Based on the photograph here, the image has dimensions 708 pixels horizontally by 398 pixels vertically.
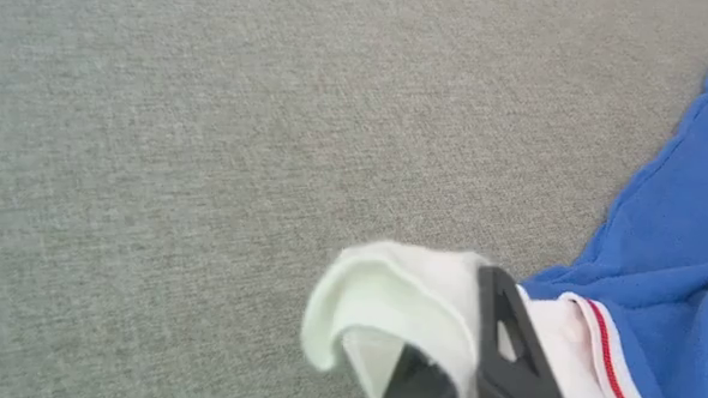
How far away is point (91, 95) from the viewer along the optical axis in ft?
0.742

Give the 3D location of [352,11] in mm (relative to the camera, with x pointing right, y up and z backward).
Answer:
(-1, 91, -295)

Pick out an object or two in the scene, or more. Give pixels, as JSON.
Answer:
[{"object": "white cloth", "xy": [394, 313]}]

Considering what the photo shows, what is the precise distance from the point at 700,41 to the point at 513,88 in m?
0.195

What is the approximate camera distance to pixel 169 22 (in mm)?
260

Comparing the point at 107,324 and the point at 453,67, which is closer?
the point at 107,324

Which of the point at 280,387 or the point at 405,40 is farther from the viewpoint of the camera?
the point at 405,40

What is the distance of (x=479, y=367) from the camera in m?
0.076

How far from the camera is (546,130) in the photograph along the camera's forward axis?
0.882ft

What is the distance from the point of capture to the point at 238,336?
0.183 meters

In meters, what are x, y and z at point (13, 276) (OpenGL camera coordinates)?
(-0.089, -0.021, -0.181)

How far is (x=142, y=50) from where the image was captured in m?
0.246

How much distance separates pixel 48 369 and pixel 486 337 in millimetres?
131

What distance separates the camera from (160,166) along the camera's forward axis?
0.212 m

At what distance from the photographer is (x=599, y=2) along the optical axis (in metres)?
0.370

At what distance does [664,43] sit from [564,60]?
0.335 feet

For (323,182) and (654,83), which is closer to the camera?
(323,182)

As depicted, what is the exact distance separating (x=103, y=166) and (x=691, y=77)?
0.322 meters
